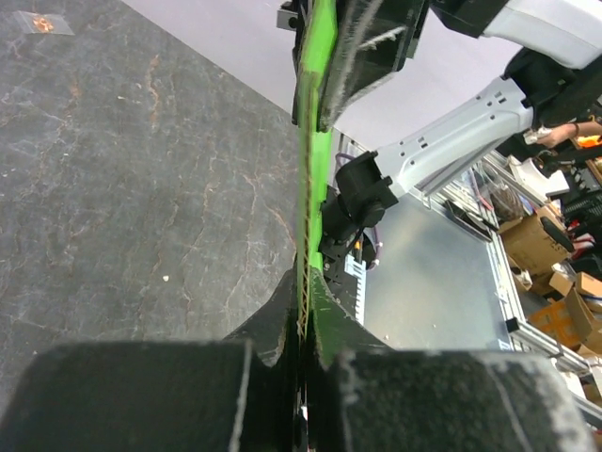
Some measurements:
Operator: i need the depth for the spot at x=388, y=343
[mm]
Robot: 74 mm or so.
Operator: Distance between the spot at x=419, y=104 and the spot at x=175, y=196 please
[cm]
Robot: About 52.9 cm, straight-line.
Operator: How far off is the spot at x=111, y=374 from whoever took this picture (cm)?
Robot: Looks like 3.2 cm.
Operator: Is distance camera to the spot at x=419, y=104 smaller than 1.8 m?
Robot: yep
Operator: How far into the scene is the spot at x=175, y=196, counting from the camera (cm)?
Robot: Estimated at 48.4 cm.
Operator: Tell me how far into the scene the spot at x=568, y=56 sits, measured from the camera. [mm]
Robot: It's 379 mm away.
